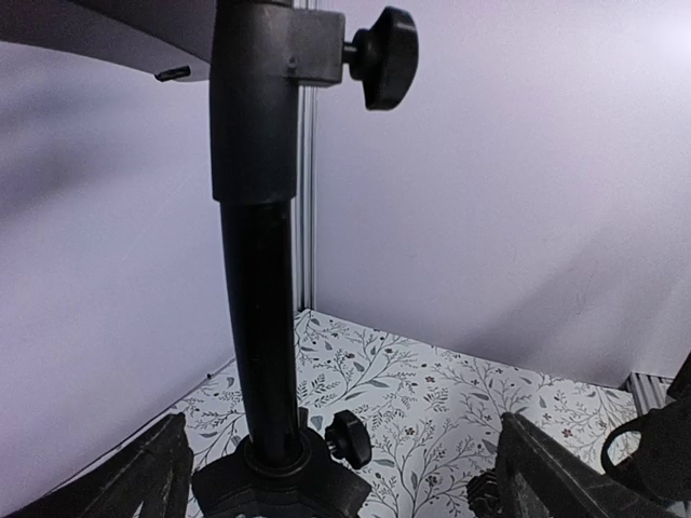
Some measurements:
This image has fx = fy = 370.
(1) Checking: how far is the spot at (592, 43) from my camera right now, in centimeters?
Solution: 43.5 cm
(2) Estimate the distance between the camera and the spot at (262, 325). [centimeters]
Solution: 9.8 cm
(3) Please report the distance between the lens and the spot at (293, 450). [centimeters]
Solution: 12.1 cm
(4) Roughly how much farther back than the spot at (266, 394) is the spot at (605, 146), in centimeters?
Solution: 37.6 cm
